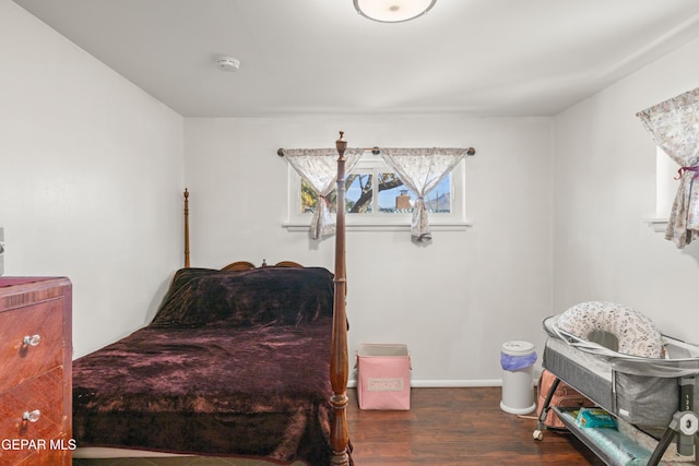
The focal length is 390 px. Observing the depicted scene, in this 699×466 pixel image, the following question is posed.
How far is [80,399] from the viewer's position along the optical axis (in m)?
1.65

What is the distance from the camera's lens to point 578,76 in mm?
2543

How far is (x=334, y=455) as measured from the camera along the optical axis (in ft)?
5.14

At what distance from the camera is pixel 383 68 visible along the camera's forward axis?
241 centimetres

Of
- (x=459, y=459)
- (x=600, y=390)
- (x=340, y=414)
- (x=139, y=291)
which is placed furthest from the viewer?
(x=139, y=291)

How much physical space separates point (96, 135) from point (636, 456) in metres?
3.37

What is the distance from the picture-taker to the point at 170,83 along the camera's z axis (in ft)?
8.80

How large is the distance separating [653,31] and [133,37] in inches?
104

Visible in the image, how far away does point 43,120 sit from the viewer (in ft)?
6.27

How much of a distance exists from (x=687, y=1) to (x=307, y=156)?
2.56m

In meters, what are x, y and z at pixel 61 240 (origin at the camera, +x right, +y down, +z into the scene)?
(-1.51, 0.04, 2.05)

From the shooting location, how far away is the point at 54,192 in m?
1.99

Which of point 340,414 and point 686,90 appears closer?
point 340,414

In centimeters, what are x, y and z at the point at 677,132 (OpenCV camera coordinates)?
(173, -53, 205)

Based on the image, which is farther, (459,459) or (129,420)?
(459,459)

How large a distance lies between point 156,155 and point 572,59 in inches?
116

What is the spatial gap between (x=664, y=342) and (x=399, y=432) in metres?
1.65

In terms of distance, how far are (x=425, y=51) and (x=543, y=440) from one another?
8.31 feet

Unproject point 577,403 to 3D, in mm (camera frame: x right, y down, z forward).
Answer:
(1529, 1144, 2617)

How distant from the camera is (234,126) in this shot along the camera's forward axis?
349 cm

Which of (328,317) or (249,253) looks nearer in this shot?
(328,317)

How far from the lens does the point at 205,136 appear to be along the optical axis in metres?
3.50

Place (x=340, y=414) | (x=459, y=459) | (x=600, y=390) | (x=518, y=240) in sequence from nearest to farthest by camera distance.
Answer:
(x=340, y=414) < (x=600, y=390) < (x=459, y=459) < (x=518, y=240)
